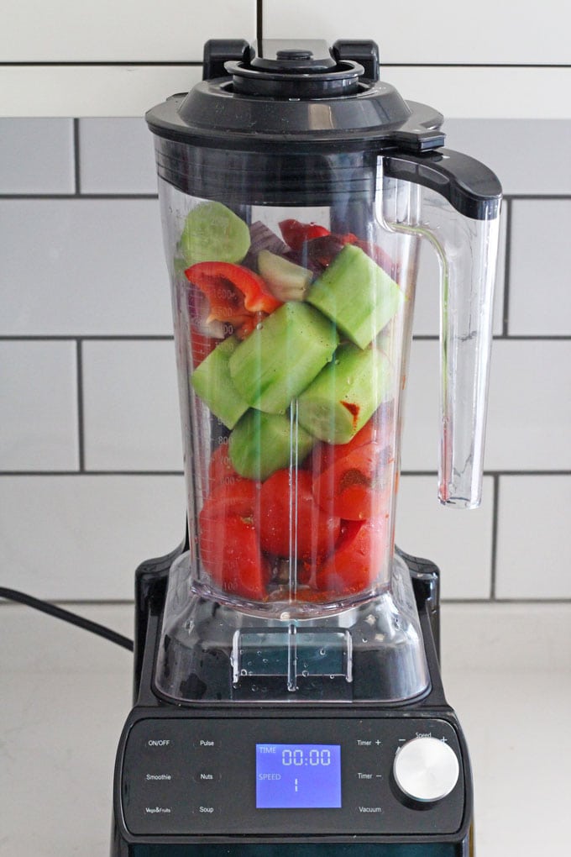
the red tomato piece at (306, 522)_width: 3.4 centimetres.
the green cucumber piece at (282, 356)_width: 3.6 centimetres.
the chopped vegetable at (356, 295)_width: 4.0 centimetres.
physical length of the green cucumber piece at (282, 356): 5.4 centimetres.
the blender lid at (295, 101) length: 13.3 centimetres.
the blender pitcher at (311, 365) end-to-end length: 31.3 centimetres.
